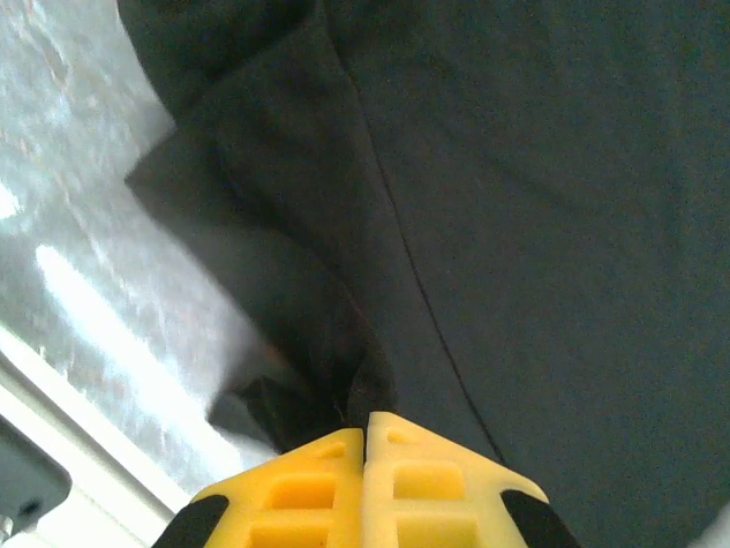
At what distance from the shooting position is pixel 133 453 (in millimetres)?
236

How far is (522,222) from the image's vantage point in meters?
0.282

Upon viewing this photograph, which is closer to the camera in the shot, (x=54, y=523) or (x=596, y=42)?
(x=54, y=523)

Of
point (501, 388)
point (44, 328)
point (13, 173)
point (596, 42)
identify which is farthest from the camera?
point (501, 388)

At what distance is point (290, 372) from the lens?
0.837 ft

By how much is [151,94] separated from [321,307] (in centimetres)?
13.1

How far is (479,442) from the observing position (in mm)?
320

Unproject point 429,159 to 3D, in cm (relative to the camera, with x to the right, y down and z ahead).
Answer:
(3.6, -6.3, 25.0)

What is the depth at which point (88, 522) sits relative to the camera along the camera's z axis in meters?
0.238

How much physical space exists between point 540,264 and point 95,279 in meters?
0.255

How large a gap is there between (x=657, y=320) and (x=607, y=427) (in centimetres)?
9.7

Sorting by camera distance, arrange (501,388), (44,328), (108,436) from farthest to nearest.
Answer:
(501,388) → (108,436) → (44,328)

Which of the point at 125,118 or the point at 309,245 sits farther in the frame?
the point at 309,245

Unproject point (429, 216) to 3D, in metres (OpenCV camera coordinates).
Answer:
(0.037, -0.033, 0.259)

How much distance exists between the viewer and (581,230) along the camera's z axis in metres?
0.303

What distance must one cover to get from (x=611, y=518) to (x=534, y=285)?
271 mm

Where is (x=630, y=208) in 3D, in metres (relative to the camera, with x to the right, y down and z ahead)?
(0.185, -0.046, 0.316)

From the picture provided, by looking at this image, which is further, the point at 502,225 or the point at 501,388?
the point at 501,388

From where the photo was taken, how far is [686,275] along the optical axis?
359 millimetres

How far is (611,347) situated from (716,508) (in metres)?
0.291

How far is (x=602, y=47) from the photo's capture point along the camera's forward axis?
0.271 meters

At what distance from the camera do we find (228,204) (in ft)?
0.721

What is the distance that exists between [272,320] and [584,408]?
26.1cm
